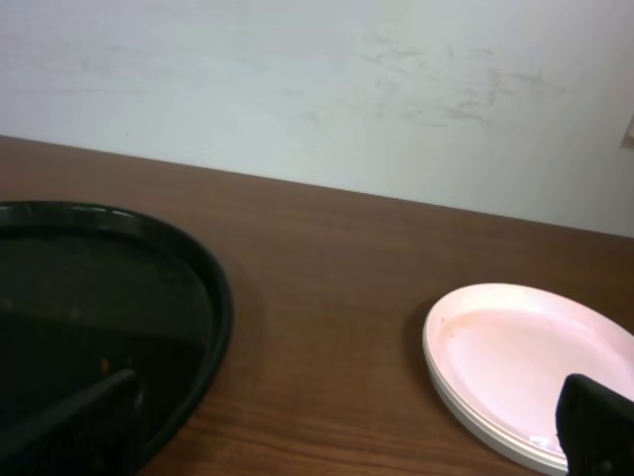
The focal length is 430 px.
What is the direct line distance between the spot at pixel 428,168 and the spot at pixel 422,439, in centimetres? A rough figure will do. Approximately 40cm.
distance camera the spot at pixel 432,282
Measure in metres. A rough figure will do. I'd estimate 0.45m.
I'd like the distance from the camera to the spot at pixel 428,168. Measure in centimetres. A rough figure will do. Somewhere near 60cm.
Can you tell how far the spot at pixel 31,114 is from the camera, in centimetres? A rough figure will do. That's 65cm.
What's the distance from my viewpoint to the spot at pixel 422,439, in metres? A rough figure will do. 0.28m from the camera.
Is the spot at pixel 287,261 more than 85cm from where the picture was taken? No
